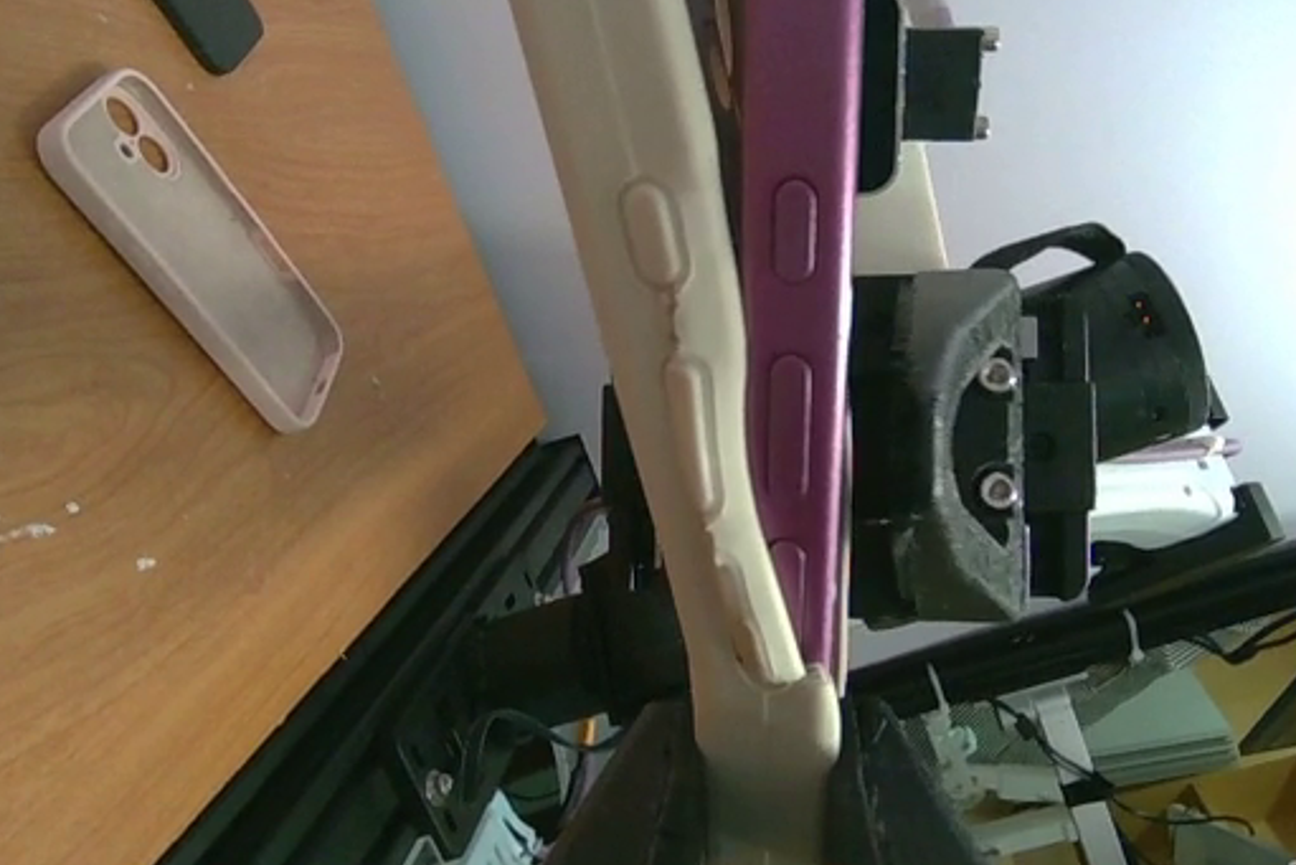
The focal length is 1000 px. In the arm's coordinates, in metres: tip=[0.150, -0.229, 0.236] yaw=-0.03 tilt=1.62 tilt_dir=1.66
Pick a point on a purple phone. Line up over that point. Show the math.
Purple phone: at (797, 72)
Where the gripper would land: left of the picture
Error right in the picture ≈ -0.058 m, after correcting for the viewing angle (in raw pixels, the point is right of the landing spot)
Error up in the picture ≈ -0.005 m
Picture right, in the arm's axes = (cos(yaw), sin(yaw)) = (cos(-0.03), sin(-0.03)) = (1.000, -0.030)
Picture up, in the arm's axes = (-sin(yaw), cos(yaw)) = (0.030, 1.000)
Move = error right × picture right + error up × picture up = -0.058 × (1.000, -0.030) + (-0.005) × (0.030, 1.000) = (-0.058, -0.003) m
Target = tip + move = (0.150, -0.229) + (-0.058, -0.003) = (0.092, -0.232) m
Length of the move = √((-0.058)² + (-0.003)²) = 0.058 m
Already lined up (within 0.02 m)? 0.058 ≥ 0.02, so no
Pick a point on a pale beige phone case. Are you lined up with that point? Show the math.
Pale beige phone case: at (123, 153)
Where the gripper would land: left of the picture
Error right in the picture ≈ -0.128 m, after correcting for the viewing angle (in raw pixels, the point is right of the landing spot)
Error up in the picture ≈ 0.311 m
Picture right, in the arm's axes = (cos(yaw), sin(yaw)) = (cos(-0.03), sin(-0.03)) = (1.000, -0.030)
Picture up, in the arm's axes = (-sin(yaw), cos(yaw)) = (0.030, 1.000)
Move = error right × picture right + error up × picture up = -0.128 × (1.000, -0.030) + 0.311 × (0.030, 1.000) = (-0.119, 0.315) m
Target = tip + move = (0.150, -0.229) + (-0.119, 0.315) = (0.031, 0.086) m
Length of the move = √((-0.119)² + 0.315²) = 0.337 m
Lined up (within 0.02 m)? 0.337 ≥ 0.02, so no
